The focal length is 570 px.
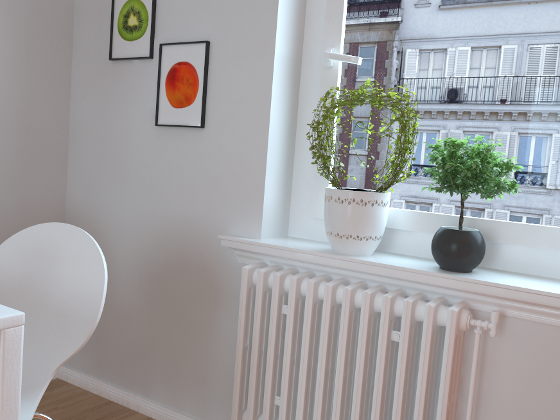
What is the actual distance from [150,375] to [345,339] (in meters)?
1.02

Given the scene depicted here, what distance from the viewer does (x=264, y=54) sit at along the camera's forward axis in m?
2.00

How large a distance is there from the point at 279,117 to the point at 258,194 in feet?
0.94

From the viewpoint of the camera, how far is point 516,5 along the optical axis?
5.62ft

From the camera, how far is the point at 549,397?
153 centimetres

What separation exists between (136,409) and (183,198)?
0.92 m

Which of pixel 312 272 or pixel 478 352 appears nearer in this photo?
pixel 478 352

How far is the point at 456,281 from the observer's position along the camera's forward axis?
160 centimetres

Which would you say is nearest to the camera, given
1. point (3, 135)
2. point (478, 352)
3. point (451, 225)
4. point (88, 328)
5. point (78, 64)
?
point (88, 328)

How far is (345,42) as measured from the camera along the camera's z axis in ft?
6.63

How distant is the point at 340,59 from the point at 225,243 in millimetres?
762

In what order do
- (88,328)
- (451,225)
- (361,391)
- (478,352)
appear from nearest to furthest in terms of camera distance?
(88,328) → (478,352) → (361,391) → (451,225)

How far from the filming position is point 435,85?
1.85 meters

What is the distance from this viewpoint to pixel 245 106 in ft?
6.75

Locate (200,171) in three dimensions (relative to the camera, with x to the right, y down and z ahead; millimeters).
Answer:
(-306, -149, 2181)

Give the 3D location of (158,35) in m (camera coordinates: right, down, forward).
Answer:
(-0.49, -0.70, 2.28)

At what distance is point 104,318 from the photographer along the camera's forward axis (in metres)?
2.50

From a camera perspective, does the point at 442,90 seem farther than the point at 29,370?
Yes

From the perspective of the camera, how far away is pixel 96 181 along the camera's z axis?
8.22 feet

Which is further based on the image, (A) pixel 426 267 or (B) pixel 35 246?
(A) pixel 426 267

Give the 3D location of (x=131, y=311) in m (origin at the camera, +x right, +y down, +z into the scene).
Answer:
(-0.63, 0.43, 2.41)

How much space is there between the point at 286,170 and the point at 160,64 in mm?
670

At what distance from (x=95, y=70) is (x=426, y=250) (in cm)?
160
